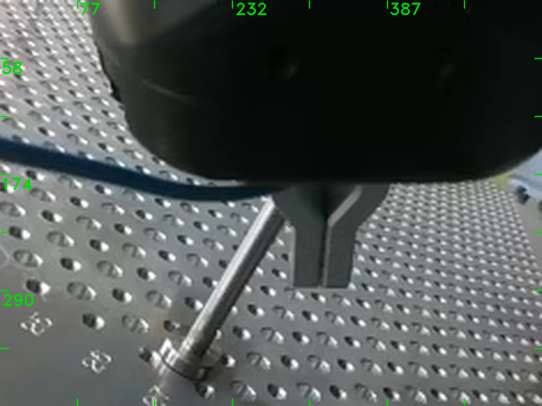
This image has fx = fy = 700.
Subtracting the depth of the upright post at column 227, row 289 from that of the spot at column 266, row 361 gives 3.3 centimetres.
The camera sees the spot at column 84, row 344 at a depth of 19.9 centimetres.
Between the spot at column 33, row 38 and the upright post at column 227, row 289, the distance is 27.0 centimetres.
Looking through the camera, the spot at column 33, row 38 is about 41.1 centimetres away.
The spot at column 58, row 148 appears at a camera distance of 30.2 centimetres.
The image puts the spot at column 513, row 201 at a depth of 72.2 centimetres.
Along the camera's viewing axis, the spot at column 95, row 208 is 27.1 centimetres out.
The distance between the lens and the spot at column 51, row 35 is 43.4 centimetres.
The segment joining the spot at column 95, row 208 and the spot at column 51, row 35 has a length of 20.4 centimetres.
